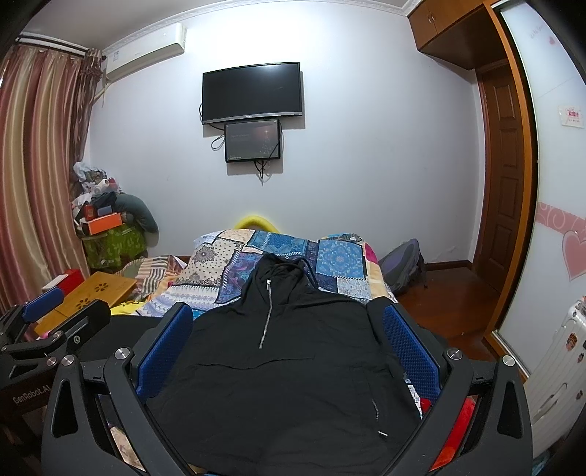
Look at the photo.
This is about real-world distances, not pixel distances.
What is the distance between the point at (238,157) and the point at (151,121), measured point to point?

0.88 m

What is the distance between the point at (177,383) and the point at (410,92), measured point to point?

2.11 m

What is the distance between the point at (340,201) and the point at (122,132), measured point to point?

1.97 m

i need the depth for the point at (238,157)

1.47 m

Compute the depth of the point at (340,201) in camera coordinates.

1.63 m

